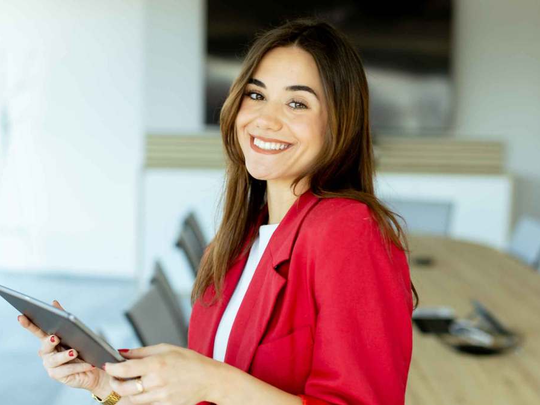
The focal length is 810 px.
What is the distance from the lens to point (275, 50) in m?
1.49

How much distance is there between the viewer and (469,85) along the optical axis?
703cm

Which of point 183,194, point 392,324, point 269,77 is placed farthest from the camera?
point 183,194

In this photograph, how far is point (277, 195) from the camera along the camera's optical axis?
1582 mm

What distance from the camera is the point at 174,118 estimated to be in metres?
7.02

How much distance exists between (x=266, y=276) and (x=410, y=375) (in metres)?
1.23

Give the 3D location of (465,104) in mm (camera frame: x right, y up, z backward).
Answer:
(1685, 846, -7051)

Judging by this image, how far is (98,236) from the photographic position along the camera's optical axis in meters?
7.15

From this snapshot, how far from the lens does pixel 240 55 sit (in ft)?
6.39

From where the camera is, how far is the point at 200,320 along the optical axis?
1602mm

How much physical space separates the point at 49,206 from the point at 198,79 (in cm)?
172

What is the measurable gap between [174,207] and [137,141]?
990 mm

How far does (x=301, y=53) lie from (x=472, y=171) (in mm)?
5600

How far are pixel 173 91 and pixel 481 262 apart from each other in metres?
3.56

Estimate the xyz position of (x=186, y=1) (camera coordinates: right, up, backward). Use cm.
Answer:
(-71, 172, -693)

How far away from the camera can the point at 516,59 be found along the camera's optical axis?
22.9ft

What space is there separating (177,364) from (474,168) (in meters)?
5.95

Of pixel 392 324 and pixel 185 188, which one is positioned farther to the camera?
pixel 185 188

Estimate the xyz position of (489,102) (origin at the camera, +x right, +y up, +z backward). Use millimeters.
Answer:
(1883, 864, -7040)

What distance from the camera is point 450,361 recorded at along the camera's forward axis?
8.55ft

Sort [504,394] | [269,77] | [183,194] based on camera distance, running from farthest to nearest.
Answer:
1. [183,194]
2. [504,394]
3. [269,77]

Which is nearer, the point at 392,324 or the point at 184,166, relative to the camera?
the point at 392,324

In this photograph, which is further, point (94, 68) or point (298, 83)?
point (94, 68)
